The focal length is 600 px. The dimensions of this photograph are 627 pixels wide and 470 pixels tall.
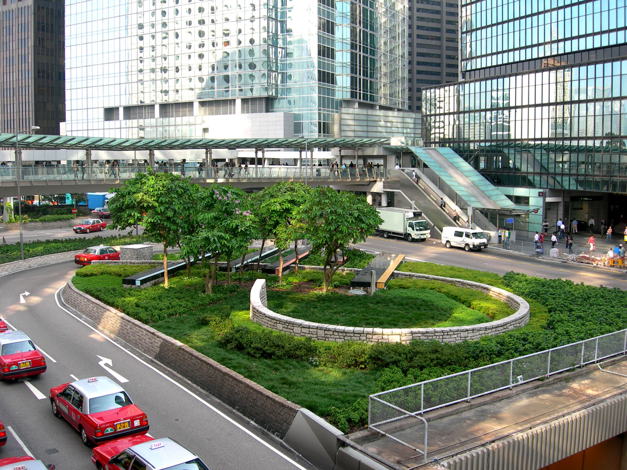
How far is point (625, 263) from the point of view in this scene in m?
42.8

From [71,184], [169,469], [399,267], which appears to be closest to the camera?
[169,469]

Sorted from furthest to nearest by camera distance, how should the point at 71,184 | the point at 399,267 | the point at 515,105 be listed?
1. the point at 515,105
2. the point at 71,184
3. the point at 399,267

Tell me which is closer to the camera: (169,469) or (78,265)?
(169,469)

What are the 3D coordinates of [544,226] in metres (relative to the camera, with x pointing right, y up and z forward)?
(23.68, 0.83, 61.12)

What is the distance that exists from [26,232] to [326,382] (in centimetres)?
5362

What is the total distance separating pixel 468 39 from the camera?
7938 centimetres

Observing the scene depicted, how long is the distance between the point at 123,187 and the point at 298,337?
15036 millimetres

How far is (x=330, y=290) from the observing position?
31234 millimetres

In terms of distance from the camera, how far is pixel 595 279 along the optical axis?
127 ft

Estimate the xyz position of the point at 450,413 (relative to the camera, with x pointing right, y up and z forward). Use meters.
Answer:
(3.80, -4.94, 16.52)

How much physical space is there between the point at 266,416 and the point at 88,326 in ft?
46.3

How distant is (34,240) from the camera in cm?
5509

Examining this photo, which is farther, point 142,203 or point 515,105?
point 515,105

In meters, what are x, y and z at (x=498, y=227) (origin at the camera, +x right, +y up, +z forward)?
(19.16, 0.75, 61.59)

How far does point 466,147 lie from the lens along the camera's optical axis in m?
72.8

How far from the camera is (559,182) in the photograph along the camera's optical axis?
61875 mm

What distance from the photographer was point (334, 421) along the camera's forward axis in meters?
16.3

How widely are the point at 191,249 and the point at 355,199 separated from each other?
8.76 metres

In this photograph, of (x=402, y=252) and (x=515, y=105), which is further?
(x=515, y=105)

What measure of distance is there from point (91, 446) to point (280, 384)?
5.84m

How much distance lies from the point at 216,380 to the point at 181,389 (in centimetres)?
141

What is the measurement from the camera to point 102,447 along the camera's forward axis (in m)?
14.7
